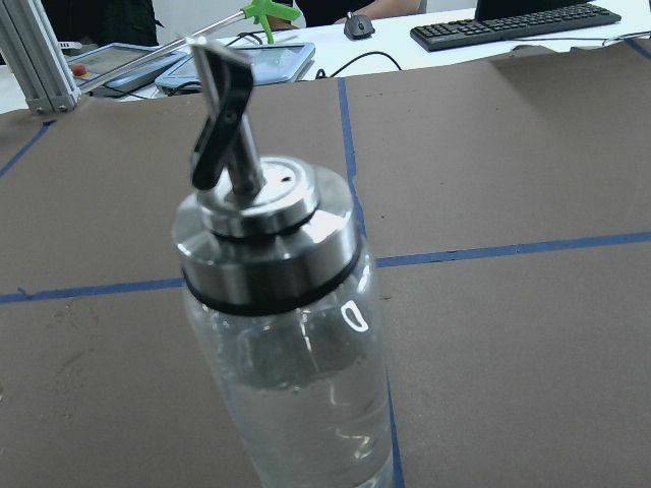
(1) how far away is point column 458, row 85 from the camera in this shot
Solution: 23.8 in
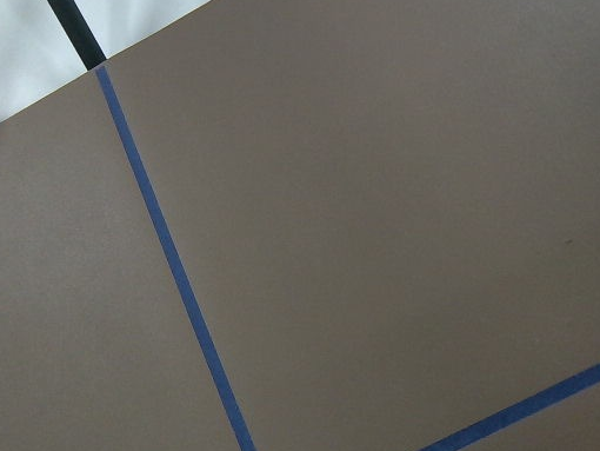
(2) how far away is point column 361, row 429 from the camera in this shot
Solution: 14.6 in
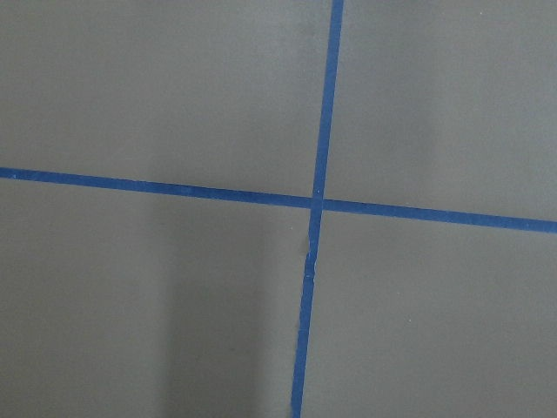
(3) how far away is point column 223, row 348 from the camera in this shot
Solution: 14.3 in
